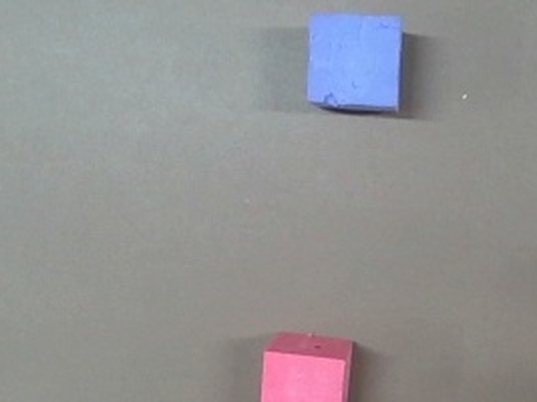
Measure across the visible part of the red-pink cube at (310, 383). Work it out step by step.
Physical span: about 6.2 cm
Endpoints: (263, 378), (347, 388)
Apparent span = sqrt((347 - 263)^2 + (388 - 378)^2) = 85 px
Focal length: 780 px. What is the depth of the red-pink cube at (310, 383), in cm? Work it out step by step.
Distance from the camera = focal length * physical span / apparent span = 780 * 6.2 / 85 = 56.9 cm
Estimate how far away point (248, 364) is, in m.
0.631
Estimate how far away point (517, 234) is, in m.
0.601
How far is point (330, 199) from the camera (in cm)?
60.2
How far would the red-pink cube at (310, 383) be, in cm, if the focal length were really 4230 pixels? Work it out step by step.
Distance from the camera = focal length * physical span / apparent span = 4230 * 6.2 / 85 = 308.5 cm
